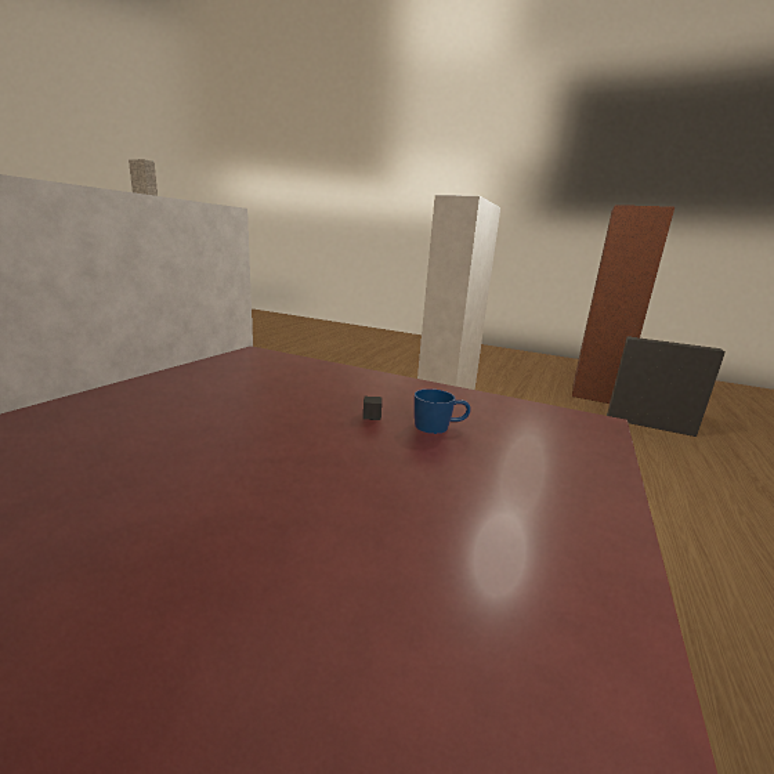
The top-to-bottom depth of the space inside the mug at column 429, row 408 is 0.07 m.
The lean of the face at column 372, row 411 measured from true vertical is 1°.
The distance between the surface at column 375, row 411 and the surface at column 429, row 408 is 0.13 m.
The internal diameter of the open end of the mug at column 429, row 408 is 0.08 m.
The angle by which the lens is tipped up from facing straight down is 71°.
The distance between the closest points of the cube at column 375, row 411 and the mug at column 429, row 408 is 0.07 m.
